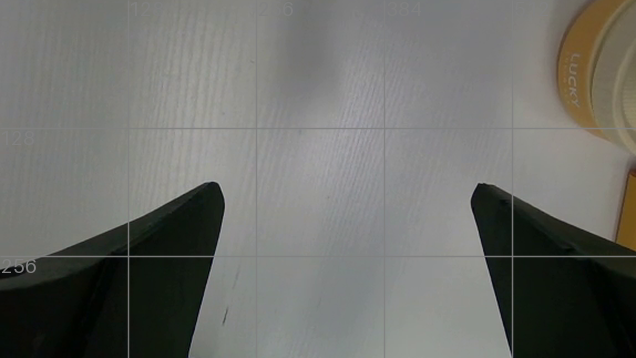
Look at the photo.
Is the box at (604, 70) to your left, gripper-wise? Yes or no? no
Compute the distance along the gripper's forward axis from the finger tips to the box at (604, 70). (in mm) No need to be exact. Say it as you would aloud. one hundred thirty millimetres
